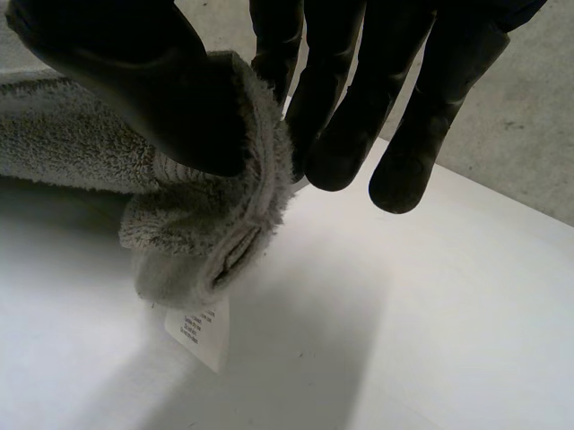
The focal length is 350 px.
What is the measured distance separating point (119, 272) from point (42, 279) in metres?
0.034

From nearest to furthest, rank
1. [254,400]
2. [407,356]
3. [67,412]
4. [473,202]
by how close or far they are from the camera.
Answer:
[67,412] < [254,400] < [407,356] < [473,202]

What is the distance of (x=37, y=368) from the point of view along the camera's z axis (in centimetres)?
13.2

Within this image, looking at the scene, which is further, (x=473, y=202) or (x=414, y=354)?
(x=473, y=202)

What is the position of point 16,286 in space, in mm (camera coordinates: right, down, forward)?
(-120, 33, 158)

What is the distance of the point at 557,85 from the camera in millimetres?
532

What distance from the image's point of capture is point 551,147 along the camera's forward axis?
56.2cm

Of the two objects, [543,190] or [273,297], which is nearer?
[273,297]

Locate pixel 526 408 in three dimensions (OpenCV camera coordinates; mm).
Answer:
(138, 112, 199)

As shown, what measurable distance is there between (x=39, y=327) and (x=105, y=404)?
0.149 ft

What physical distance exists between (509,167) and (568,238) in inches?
5.65

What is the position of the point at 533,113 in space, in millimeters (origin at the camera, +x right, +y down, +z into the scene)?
(397, -157, 556)

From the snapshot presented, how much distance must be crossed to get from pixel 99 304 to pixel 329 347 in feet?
0.387

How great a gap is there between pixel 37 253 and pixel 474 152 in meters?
0.642

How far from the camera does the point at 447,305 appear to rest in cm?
25.9

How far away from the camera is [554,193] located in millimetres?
581

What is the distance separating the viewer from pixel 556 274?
14.94 inches

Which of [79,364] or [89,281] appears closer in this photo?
[79,364]

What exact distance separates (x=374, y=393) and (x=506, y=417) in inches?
3.13

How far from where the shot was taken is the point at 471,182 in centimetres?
61.2

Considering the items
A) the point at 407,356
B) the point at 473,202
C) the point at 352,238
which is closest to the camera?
the point at 407,356

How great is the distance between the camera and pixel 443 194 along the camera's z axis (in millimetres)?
493

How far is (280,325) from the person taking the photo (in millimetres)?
192
